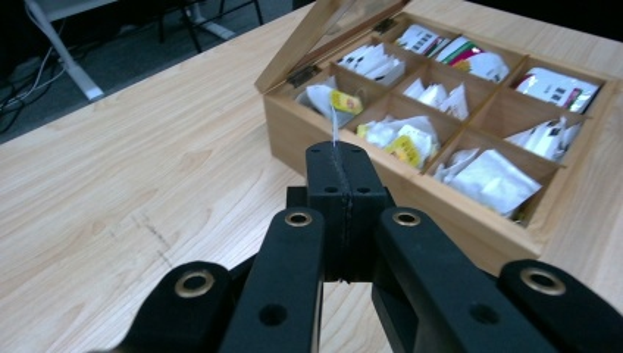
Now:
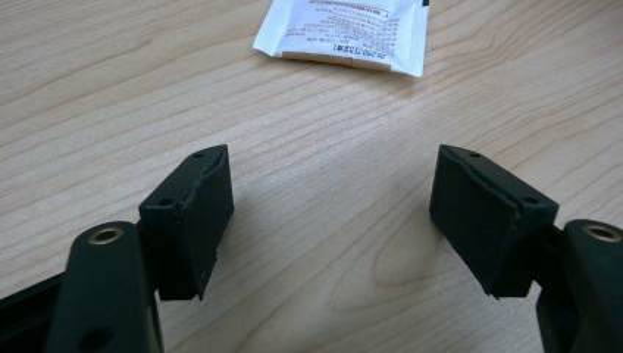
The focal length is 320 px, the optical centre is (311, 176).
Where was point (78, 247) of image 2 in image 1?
on the gripper
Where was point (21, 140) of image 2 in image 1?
out of view
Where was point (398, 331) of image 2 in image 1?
out of view
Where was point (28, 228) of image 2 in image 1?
out of view
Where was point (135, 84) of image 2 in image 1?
out of view
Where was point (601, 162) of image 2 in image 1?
out of view
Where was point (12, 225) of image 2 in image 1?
out of view
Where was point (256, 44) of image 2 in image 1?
out of view
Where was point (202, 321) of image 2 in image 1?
out of view
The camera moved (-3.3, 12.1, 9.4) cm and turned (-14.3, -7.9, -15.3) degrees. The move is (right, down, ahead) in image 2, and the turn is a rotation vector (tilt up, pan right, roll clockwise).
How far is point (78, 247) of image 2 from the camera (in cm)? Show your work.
Same point in image 1: it moves with the camera, so can't triangulate
Estimated depth ≈ 6.1 cm
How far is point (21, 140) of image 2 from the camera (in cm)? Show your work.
Same point in image 1: out of view, so can't triangulate
Estimated depth ≈ 11.5 cm
